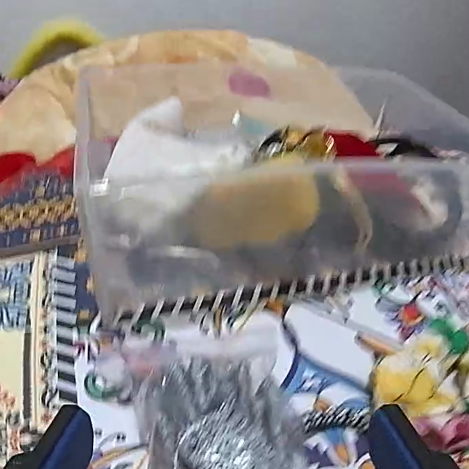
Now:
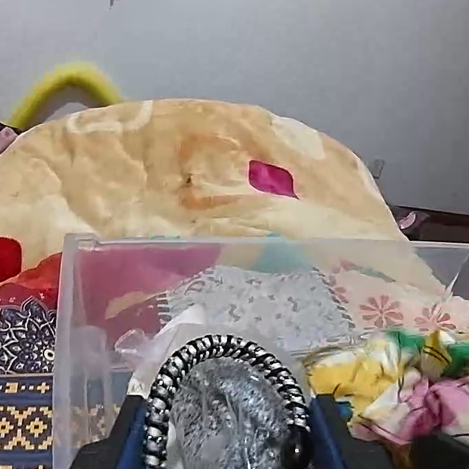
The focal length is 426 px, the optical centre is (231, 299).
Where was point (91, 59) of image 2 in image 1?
[77, 14]
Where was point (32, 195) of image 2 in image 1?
[41, 119]
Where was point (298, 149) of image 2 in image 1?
[271, 62]
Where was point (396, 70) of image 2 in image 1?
out of view
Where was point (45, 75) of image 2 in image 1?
[37, 33]
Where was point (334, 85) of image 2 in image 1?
[311, 17]
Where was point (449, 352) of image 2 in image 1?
moved
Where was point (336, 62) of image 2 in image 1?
out of view
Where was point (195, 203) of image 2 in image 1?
hidden
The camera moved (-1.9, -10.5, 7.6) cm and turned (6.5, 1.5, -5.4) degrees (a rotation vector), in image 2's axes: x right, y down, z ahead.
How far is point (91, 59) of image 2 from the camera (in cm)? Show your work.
In image 1: (77, 14)
Lens distortion: too large to triangulate
Depth ≈ 117.8 cm
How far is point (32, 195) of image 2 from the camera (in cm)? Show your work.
In image 1: (41, 119)
Lens distortion: too large to triangulate
Depth ≈ 55.2 cm
